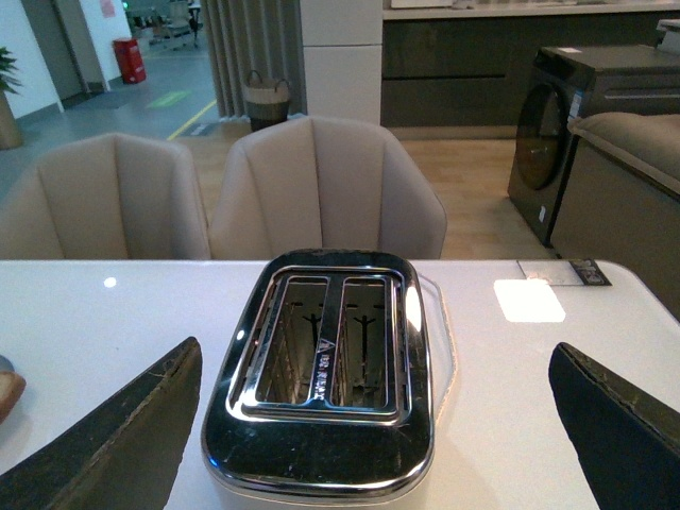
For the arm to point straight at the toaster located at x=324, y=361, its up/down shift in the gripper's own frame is 14.5 cm down.
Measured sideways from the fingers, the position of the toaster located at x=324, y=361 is 1.9 cm left.
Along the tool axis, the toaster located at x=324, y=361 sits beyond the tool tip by 15.0 cm.
